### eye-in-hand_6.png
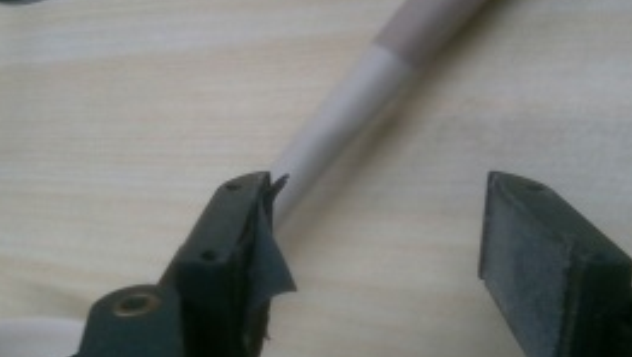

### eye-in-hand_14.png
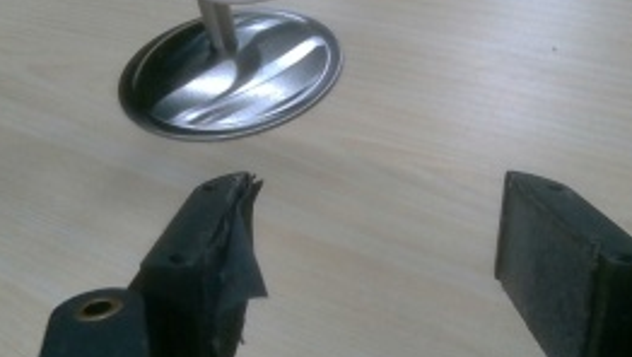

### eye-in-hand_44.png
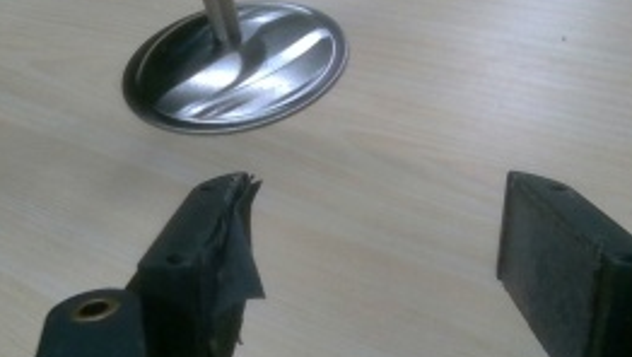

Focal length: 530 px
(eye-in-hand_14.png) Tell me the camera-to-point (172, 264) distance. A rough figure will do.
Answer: 0.07 m
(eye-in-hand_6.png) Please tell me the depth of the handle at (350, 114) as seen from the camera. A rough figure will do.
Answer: 0.15 m
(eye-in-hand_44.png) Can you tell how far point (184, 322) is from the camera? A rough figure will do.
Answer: 0.07 m
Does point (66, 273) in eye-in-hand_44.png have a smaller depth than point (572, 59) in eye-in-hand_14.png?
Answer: yes
